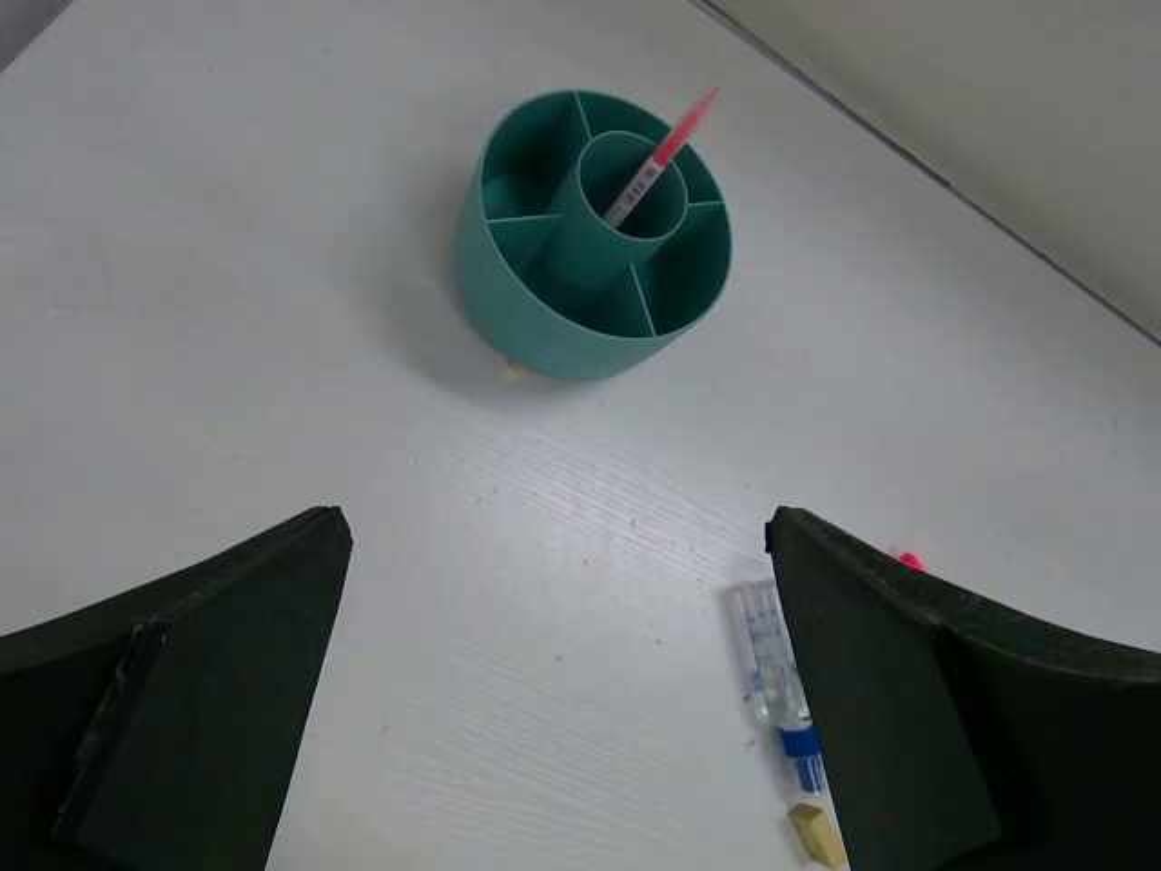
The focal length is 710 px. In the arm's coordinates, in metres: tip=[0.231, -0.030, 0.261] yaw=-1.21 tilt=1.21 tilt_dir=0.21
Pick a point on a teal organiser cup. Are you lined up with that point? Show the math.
Teal organiser cup: at (577, 298)
Going straight down, the gripper lands at: (399, 605)
Gap right in the picture ≈ 0.082 m
Gap up in the picture ≈ 0.172 m
Picture right, in the arm's axes = (cos(yaw), sin(yaw)) = (cos(-1.21), sin(-1.21)) = (0.353, -0.936)
Picture up, in the arm's axes = (-sin(yaw), cos(yaw)) = (0.936, 0.353)
Move = gap right × picture right + gap up × picture up = 0.082 × (0.353, -0.936) + 0.172 × (0.936, 0.353) = (0.190, -0.016) m
New position = tip + move = (0.231, -0.030) + (0.190, -0.016) = (0.421, -0.046) m
Distance to move = √(0.190² + (-0.016)²) = 0.191 m
Lined up (within 0.02 m)? 0.191 ≥ 0.02, so no
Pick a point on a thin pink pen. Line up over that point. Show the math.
Thin pink pen: at (650, 171)
Going straight down, the gripper lands at: (399, 605)
Gap right in the picture ≈ 0.098 m
Gap up in the picture ≈ 0.216 m
Picture right, in the arm's axes = (cos(yaw), sin(yaw)) = (cos(-1.21), sin(-1.21)) = (0.353, -0.936)
Picture up, in the arm's axes = (-sin(yaw), cos(yaw)) = (0.936, 0.353)
Move = gap right × picture right + gap up × picture up = 0.098 × (0.353, -0.936) + 0.216 × (0.936, 0.353) = (0.237, -0.015) m
New position = tip + move = (0.231, -0.030) + (0.237, -0.015) = (0.468, -0.045) m
Distance to move = √(0.237² + (-0.015)²) = 0.237 m
Lined up before moving (within 0.02 m)? 0.237 ≥ 0.02, so no
